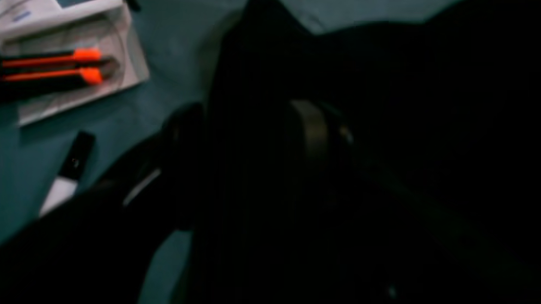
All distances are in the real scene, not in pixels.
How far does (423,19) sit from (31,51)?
1.155 ft

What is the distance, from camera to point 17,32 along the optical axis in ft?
0.842

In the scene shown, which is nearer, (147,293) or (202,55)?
(147,293)

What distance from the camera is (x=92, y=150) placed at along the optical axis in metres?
0.231

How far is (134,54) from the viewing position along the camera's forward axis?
0.255 m

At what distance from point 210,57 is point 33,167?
0.169m

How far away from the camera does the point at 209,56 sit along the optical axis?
9.97 inches

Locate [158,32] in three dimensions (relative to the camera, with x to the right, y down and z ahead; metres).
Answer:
(-0.102, -0.109, 0.262)

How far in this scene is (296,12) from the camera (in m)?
0.268

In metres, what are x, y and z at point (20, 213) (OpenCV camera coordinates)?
(-0.191, 0.048, 0.215)

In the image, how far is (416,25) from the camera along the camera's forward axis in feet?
0.814

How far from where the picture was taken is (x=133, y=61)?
253 mm

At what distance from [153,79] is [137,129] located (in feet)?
0.154

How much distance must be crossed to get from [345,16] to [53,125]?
0.887 ft

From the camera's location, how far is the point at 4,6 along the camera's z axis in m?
0.272

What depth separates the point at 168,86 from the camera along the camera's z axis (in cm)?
24.6

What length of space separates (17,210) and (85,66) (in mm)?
127

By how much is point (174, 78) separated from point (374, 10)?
0.187 meters

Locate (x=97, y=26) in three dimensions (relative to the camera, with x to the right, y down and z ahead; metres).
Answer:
(-0.161, -0.117, 0.264)

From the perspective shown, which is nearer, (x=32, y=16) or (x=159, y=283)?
(x=159, y=283)
